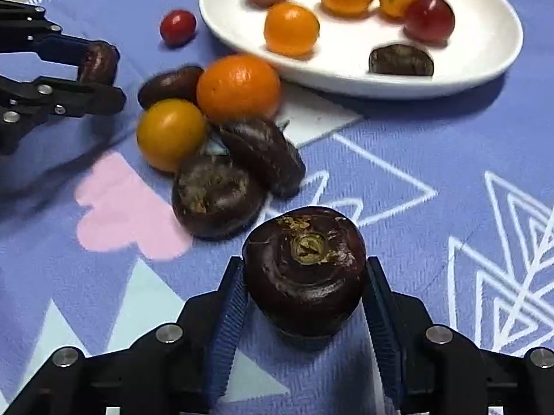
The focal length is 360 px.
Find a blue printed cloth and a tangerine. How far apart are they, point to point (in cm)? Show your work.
Blue printed cloth: pixel (56, 243), depth ≈ 15.0 cm
Tangerine: pixel (237, 86), depth ≈ 17.1 cm
Gap across the image ≈ 12.3 cm
Depth gap = 17.1 - 15.0 = 2.1 cm
Total distance = sqrt(gap across the image^2 + depth gap^2) = sqrt(12.3^2 + 2.1^2) = 12.5 cm
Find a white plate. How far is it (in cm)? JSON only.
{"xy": [485, 42], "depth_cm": 24.1}
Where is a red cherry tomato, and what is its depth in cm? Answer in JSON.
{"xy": [179, 26], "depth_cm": 24.1}
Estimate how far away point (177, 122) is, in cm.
16.3
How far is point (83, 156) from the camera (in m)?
0.187
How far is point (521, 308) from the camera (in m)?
0.136
